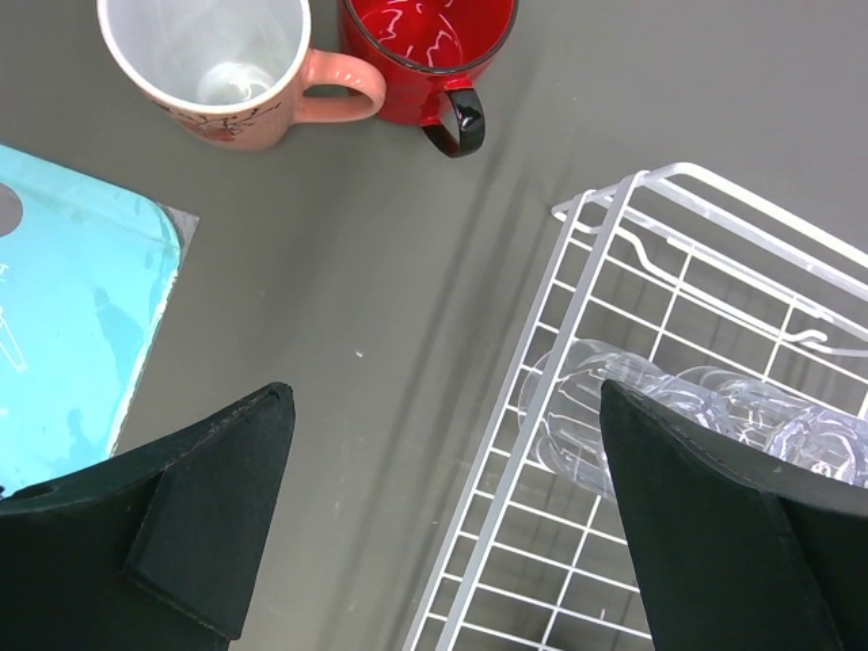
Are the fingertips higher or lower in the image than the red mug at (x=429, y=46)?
The fingertips are lower in the image.
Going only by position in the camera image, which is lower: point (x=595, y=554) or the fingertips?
In the camera image, point (x=595, y=554) appears lower than the fingertips.
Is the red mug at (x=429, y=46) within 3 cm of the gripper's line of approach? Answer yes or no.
Yes
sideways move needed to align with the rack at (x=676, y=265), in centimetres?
Should be 16.5 cm to the right.
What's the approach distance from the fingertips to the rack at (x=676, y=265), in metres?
Around 0.196 m to go.
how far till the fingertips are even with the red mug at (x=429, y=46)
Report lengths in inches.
10.3 in or so.
